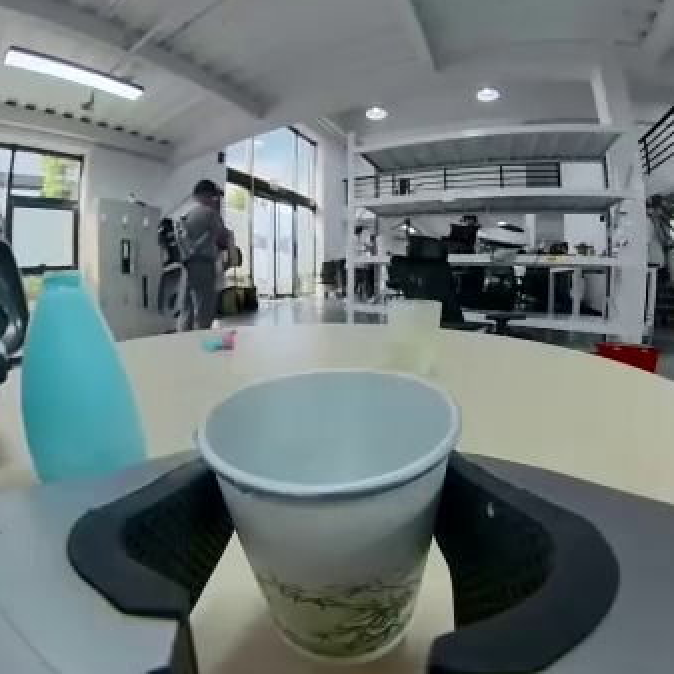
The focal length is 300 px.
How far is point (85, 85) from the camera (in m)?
2.171
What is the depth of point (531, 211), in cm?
206.3
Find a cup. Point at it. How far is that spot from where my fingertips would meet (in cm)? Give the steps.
Where the fingertips would meet: at (311, 447), depth ≈ 10.7 cm
Cup: at (413, 323), depth ≈ 39.0 cm
Ahead = object depth - fingertip depth = 39.0 - 10.7 = 28.3 cm
Right of the fingertips ≈ 11.6 cm
Down from the fingertips ≈ -3.1 cm
Total distance = √(ahead² + right² + down²) = √(28.3² + 11.6² + (-3.1)²) = 30.7 cm
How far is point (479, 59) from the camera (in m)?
2.006
